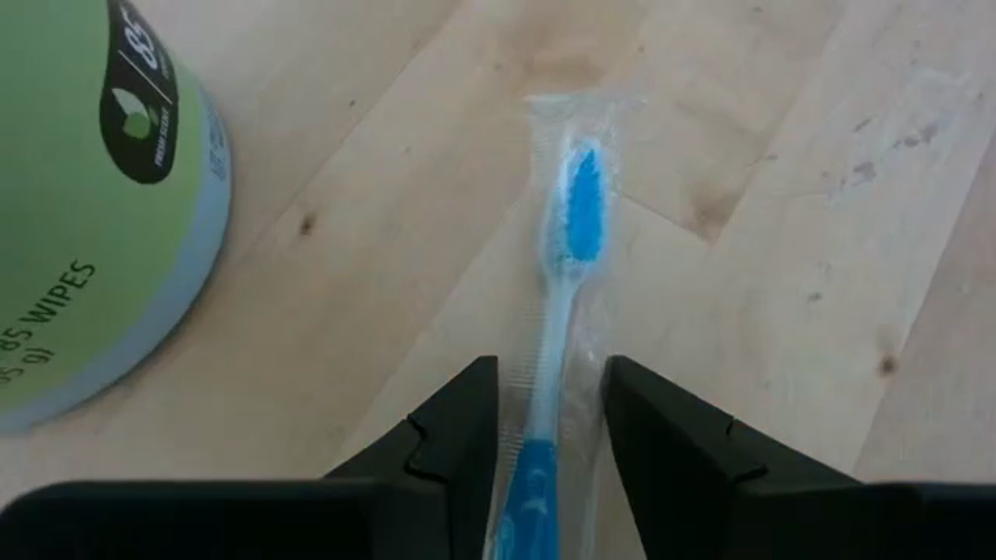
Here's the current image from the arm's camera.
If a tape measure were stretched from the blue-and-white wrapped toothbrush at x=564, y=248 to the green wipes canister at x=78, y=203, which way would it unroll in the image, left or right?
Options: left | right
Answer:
left
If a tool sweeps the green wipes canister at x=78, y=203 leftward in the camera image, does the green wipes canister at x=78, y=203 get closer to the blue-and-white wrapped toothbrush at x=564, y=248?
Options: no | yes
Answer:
no
